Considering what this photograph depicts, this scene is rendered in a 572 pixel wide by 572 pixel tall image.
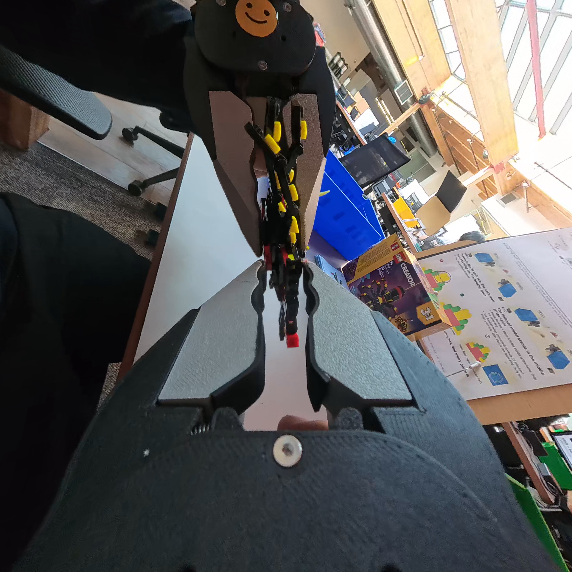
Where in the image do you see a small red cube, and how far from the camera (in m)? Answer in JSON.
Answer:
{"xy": [292, 340], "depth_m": 0.138}

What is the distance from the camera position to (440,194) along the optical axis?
208.9cm

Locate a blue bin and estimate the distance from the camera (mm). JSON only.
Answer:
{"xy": [343, 216], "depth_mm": 517}

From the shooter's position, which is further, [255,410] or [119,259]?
[119,259]

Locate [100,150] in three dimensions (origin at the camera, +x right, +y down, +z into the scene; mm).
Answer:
(-876, -640, 1132)

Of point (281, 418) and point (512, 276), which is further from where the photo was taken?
point (512, 276)

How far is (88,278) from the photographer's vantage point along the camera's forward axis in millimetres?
316

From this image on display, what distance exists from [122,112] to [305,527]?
1885mm

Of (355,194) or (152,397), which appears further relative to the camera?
(355,194)

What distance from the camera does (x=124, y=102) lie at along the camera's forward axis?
139.7 centimetres

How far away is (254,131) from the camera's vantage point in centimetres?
12.7

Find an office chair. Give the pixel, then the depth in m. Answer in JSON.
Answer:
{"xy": [58, 102], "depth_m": 0.291}

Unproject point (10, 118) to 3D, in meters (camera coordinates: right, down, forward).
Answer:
(-0.912, -0.553, 0.794)

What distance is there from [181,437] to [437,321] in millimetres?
416

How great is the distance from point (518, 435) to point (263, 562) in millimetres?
1924

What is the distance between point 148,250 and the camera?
107.5 centimetres

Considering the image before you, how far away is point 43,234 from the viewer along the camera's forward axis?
288 millimetres

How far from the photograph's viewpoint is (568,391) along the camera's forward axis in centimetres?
36.7

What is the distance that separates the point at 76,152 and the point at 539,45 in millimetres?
7580

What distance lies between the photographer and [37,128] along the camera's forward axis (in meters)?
0.889
